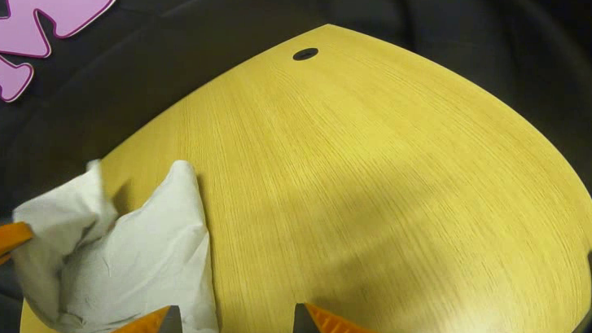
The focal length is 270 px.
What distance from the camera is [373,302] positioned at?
175 millimetres

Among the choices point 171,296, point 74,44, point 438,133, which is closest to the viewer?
point 171,296

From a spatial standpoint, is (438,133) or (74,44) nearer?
(438,133)

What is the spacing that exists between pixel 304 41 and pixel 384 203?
47.9 cm

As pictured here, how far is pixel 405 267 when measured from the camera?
186mm

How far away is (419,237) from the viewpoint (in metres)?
0.198

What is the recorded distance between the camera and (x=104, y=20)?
12.92 inches

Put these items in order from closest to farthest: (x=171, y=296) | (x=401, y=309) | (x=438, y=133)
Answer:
(x=401, y=309) → (x=171, y=296) → (x=438, y=133)

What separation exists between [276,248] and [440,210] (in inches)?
6.32

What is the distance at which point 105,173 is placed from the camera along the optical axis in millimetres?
524

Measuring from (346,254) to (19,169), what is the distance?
0.835 metres

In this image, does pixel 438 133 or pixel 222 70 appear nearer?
pixel 438 133

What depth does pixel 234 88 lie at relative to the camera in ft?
1.650

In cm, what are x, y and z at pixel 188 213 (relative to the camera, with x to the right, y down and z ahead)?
(-12.3, 6.1, 27.8)

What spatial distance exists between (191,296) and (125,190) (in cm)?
33.0

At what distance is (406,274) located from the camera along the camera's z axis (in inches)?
7.15

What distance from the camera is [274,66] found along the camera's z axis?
50.7 centimetres

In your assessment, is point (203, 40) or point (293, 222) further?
point (203, 40)

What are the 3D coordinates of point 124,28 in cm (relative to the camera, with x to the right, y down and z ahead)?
(-30.3, -33.0, 36.6)

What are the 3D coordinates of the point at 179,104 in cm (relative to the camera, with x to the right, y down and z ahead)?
(-26.8, -17.7, 56.9)

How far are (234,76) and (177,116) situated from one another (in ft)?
0.531

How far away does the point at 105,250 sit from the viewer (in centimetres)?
28.9

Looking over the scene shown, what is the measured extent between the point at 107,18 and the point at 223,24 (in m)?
0.241
